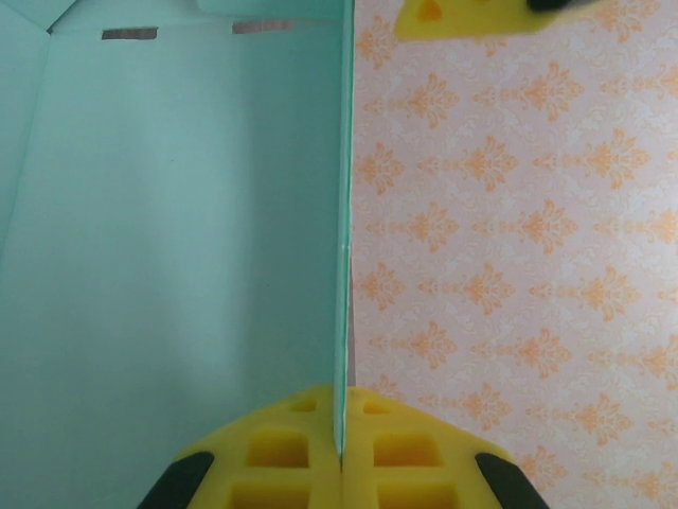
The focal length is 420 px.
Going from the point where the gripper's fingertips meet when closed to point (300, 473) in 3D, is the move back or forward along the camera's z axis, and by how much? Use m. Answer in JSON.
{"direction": "back", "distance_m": 0.034}

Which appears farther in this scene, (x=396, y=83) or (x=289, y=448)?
(x=396, y=83)

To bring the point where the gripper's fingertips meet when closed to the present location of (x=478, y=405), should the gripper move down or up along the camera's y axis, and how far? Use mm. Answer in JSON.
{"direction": "down", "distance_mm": 151}

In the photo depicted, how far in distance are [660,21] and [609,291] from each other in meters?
0.27

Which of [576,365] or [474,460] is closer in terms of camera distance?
[474,460]

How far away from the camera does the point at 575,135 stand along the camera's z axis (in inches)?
16.98

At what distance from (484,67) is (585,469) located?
1.533 feet

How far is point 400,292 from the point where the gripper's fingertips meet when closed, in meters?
0.42

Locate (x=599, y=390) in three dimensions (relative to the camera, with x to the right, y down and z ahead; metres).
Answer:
(0.285, 0.155, 0.457)

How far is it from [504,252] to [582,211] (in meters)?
0.09

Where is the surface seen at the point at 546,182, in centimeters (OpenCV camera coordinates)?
(21.9, -7.4, 44.5)

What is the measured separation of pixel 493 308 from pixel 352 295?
16.8cm

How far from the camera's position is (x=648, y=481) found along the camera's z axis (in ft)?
1.49

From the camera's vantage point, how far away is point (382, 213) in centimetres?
49.7

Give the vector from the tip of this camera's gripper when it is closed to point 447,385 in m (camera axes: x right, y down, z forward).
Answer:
(0.127, 0.128, 0.410)

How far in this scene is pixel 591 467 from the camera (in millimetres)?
469

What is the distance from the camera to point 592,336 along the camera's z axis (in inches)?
17.77

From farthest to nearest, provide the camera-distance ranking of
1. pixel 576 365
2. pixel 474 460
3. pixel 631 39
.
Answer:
pixel 576 365 → pixel 631 39 → pixel 474 460

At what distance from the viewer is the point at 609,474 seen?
18.28 inches

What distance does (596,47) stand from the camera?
416 mm

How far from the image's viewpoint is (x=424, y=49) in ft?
1.51

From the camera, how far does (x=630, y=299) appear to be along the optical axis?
17.19 inches

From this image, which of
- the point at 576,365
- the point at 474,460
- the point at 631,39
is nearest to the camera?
the point at 474,460

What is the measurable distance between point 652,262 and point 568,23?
261 millimetres

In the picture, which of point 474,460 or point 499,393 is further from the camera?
point 499,393

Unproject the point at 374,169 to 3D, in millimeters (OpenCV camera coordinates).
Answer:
(37, -97, 492)

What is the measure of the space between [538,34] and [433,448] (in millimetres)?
483
